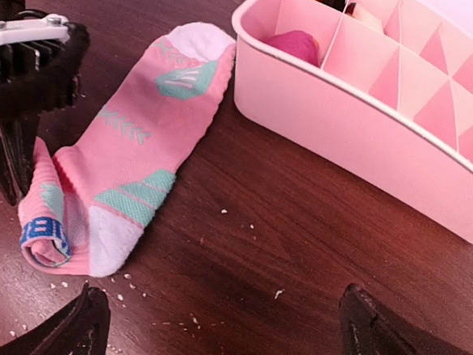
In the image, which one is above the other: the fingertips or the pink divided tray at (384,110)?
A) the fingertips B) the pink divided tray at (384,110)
B)

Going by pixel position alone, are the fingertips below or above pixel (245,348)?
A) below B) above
B)

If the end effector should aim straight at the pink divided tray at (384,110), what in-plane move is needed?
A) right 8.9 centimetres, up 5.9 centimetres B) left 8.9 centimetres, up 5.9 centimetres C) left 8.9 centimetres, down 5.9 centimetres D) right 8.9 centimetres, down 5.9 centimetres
A)

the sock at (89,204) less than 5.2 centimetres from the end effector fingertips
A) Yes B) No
B)

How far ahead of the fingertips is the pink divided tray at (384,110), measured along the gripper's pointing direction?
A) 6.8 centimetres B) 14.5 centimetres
A)

